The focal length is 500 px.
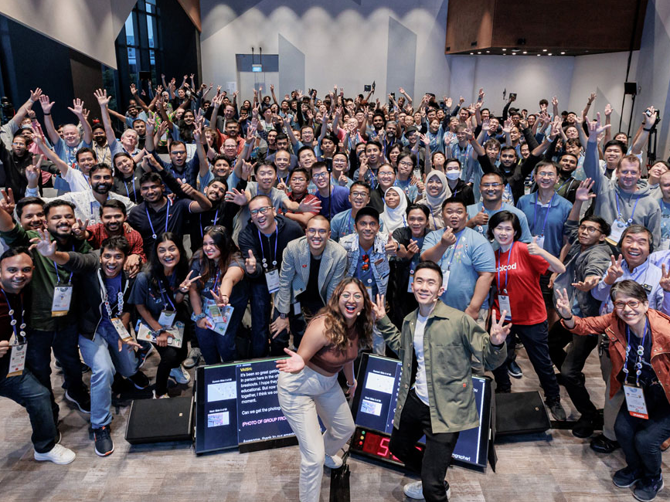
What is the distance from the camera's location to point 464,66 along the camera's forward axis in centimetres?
1781

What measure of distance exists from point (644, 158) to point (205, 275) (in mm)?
11808

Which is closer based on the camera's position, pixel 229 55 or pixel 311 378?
pixel 311 378

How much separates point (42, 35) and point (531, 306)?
10225 mm

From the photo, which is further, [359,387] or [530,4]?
[530,4]

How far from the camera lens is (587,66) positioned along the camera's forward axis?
14.5m

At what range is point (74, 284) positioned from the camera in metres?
3.41

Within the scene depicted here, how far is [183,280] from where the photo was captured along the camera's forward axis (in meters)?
3.69

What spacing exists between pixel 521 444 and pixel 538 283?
1143mm

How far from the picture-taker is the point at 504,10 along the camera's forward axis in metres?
12.3

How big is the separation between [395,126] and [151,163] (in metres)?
5.09

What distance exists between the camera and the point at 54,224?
3438 millimetres

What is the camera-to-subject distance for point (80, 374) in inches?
148

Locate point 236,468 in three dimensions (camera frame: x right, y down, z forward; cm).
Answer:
(-64, 142, 328)

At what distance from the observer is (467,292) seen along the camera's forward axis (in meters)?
3.42

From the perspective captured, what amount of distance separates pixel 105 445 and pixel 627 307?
3.40m

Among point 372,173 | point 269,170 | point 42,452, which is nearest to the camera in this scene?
point 42,452

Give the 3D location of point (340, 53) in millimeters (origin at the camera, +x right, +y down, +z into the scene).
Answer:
(231, -7272, 18368)

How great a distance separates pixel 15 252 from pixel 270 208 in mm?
1573

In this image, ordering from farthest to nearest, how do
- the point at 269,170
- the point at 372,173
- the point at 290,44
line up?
the point at 290,44
the point at 372,173
the point at 269,170

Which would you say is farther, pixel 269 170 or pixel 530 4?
pixel 530 4

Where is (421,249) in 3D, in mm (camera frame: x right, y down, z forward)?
(661, -14, 3731)

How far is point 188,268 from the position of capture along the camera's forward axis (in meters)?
3.70
